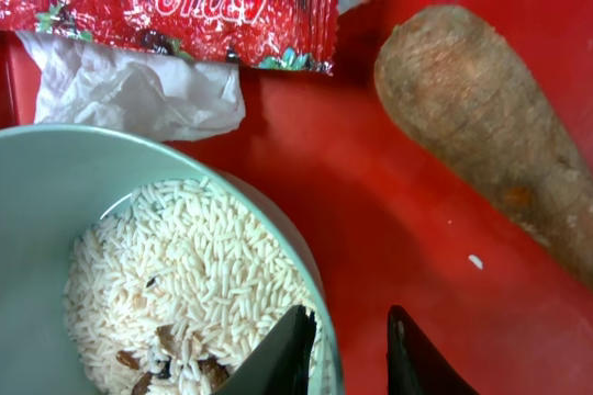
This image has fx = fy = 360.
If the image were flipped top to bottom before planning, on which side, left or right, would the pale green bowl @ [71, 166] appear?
left

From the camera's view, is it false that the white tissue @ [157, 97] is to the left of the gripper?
no

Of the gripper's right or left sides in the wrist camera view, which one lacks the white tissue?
right

